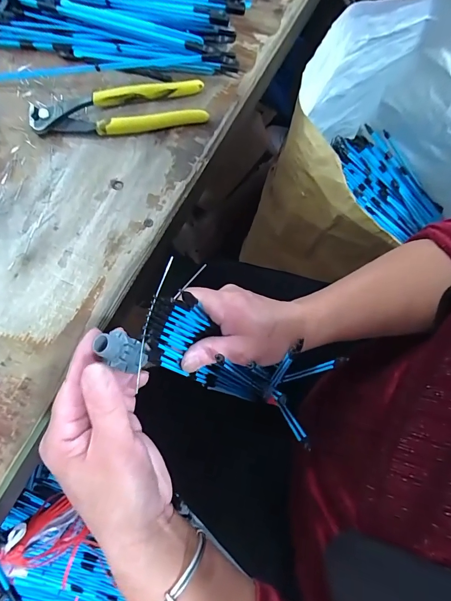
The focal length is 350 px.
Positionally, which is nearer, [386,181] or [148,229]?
[148,229]

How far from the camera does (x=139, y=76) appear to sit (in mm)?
370

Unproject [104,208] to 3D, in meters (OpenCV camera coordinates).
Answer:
(-0.111, -0.084, 0.321)

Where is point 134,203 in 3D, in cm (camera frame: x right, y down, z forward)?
(-8.4, -8.7, 32.2)

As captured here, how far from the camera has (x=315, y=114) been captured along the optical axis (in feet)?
2.037

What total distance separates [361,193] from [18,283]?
2.176 feet

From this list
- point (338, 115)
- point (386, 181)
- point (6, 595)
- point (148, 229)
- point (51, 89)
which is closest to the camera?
point (6, 595)

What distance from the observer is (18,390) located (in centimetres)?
26.5

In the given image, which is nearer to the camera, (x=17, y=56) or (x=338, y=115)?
(x=17, y=56)

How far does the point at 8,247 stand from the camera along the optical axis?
1.004ft

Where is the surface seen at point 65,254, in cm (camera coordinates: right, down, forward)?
(-14.2, -4.0, 30.6)

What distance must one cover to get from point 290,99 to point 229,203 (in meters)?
0.350

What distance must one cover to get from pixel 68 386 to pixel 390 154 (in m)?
0.783

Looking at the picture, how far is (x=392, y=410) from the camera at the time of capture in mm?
280

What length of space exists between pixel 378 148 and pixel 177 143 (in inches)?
22.60

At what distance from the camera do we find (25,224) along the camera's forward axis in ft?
1.031

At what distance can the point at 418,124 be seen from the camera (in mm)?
676

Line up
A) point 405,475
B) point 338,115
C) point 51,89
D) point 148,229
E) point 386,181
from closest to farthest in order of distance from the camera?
point 405,475, point 148,229, point 51,89, point 338,115, point 386,181

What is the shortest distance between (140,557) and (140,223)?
250 millimetres

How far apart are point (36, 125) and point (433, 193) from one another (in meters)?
0.723

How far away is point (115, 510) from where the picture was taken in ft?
0.595

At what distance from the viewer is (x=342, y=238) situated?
1.631 ft

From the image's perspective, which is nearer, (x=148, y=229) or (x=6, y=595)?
(x=6, y=595)
